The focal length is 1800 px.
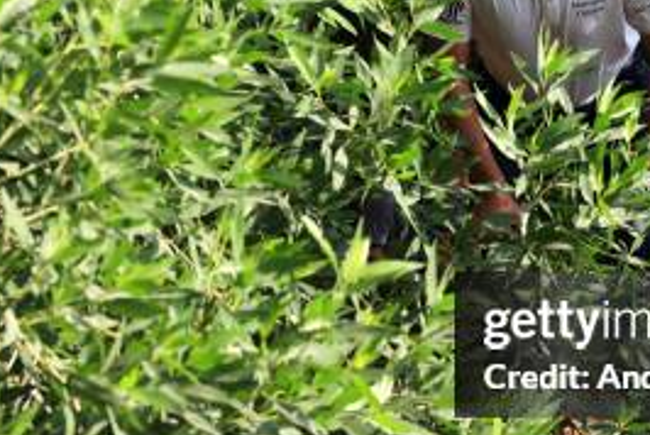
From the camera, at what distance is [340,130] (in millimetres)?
3702

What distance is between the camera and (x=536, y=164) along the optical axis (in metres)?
3.83

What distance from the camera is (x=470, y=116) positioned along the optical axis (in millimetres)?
3997

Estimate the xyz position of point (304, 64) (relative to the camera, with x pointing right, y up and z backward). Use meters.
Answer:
(-0.04, 0.31, -3.61)

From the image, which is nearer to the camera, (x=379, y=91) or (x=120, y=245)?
(x=120, y=245)

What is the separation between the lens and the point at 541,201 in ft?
12.7

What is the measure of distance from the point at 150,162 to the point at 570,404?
152cm

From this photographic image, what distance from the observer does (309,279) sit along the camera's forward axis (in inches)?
150

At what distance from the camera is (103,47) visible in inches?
104

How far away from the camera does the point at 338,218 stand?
3704mm

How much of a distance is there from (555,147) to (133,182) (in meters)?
1.37

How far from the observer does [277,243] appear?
322 centimetres

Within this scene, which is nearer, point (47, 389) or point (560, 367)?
point (47, 389)

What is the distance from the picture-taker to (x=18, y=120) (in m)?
2.58

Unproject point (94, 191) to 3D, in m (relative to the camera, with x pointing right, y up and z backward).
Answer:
(-0.34, 0.04, -2.64)

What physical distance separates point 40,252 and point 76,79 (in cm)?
26

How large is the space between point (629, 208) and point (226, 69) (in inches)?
53.5

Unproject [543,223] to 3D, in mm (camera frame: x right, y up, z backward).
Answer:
(479, -13, -3946)

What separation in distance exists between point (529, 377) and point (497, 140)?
1.77 ft

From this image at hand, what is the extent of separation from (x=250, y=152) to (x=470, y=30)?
4.75ft

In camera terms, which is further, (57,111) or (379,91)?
(379,91)
